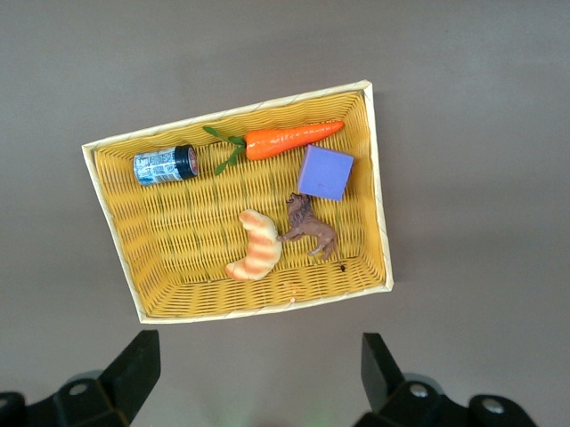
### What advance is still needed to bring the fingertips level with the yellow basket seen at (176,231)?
Roughly 0.375m.

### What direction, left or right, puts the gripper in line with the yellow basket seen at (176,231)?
My answer: left.

